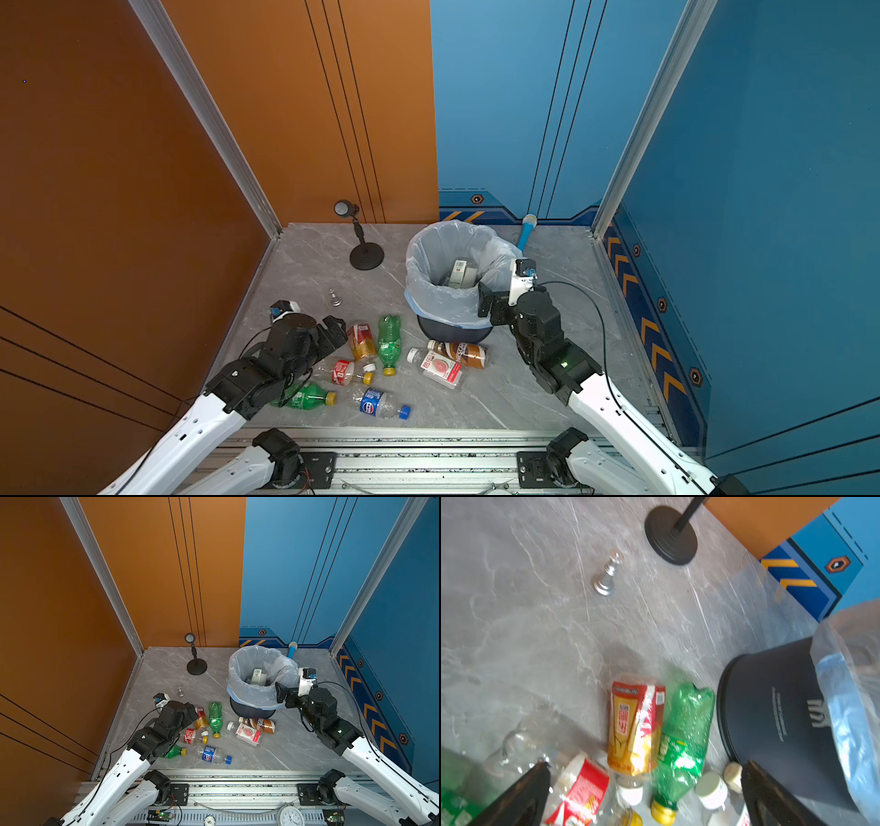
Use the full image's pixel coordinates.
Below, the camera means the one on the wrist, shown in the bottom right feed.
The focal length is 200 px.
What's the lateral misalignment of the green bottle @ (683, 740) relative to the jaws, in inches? Should be 1.8 in right.
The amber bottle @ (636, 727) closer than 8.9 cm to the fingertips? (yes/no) no
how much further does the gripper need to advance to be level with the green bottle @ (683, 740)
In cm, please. Something like 11.3 cm.
